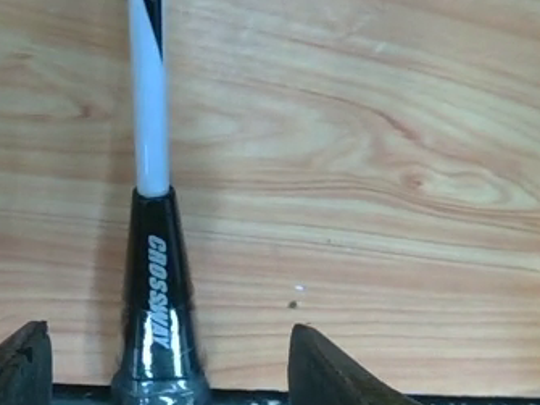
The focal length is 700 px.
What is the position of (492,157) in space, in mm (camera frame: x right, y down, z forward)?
(58, -11, 194)

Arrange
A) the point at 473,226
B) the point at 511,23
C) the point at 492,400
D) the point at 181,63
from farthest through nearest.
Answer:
the point at 492,400 → the point at 473,226 → the point at 511,23 → the point at 181,63

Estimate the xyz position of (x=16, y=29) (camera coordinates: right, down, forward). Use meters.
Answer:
(-0.052, -0.035, 0.139)

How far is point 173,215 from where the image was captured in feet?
0.529

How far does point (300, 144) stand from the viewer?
17.3cm

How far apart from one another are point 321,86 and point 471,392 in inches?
5.11

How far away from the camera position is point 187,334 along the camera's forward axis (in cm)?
16.9

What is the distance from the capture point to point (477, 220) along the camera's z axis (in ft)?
0.668

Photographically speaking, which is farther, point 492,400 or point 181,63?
point 492,400

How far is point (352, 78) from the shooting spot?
17.0cm

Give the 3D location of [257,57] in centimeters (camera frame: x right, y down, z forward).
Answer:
(-0.4, -3.2, 15.9)

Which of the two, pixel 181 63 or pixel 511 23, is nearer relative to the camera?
pixel 181 63

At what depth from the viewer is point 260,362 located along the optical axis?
0.205 meters

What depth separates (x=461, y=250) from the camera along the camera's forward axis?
20.8 cm

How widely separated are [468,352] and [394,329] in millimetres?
32

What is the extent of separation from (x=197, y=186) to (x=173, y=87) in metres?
0.026

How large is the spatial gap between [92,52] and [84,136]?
19 millimetres

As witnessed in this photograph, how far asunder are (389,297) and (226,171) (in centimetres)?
6.8

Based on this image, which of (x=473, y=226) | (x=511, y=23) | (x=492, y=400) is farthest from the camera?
(x=492, y=400)

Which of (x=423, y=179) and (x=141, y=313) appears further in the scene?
(x=423, y=179)

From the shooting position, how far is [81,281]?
0.172 m

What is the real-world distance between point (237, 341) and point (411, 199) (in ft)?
0.203

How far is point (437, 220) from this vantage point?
19.9 cm
